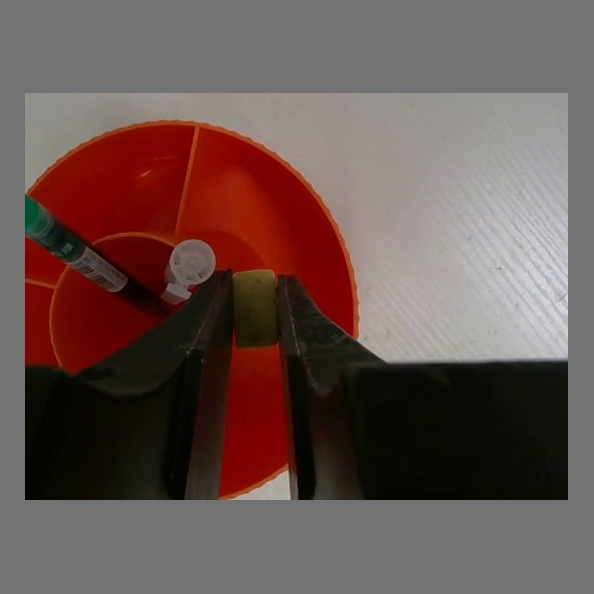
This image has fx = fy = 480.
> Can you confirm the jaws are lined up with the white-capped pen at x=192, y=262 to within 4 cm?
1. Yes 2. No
1
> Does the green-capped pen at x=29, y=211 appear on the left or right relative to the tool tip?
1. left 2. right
1
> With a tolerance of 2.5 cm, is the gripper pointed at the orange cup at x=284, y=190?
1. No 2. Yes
2
